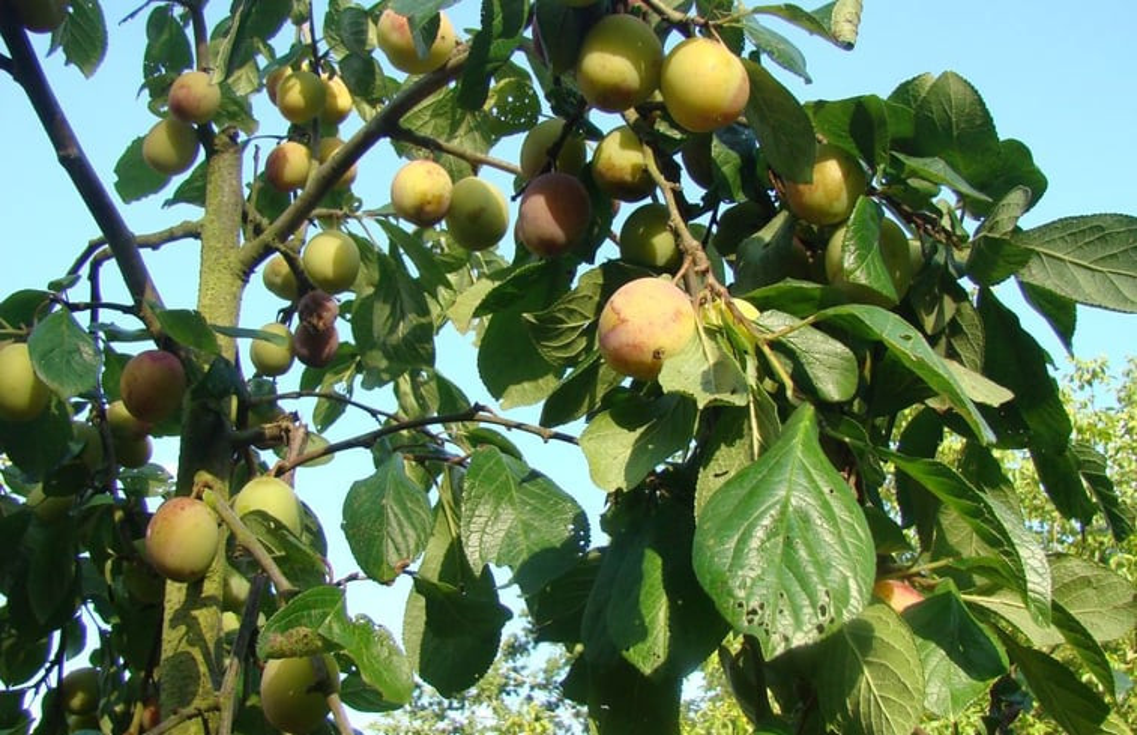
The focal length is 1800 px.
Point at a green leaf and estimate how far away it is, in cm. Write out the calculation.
Location: (784, 544)
Opposite edges: (778, 653), (805, 403)
Apparent size = sqrt((805 - 778)^2 + (653 - 403)^2) = 251 px
True size: about 8.0 cm
Distance = focal length * true size / apparent size = 1800 * 8.0 / 251 = 57.4 cm
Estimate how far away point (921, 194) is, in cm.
70.3
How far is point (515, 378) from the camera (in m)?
0.81
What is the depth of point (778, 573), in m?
0.57
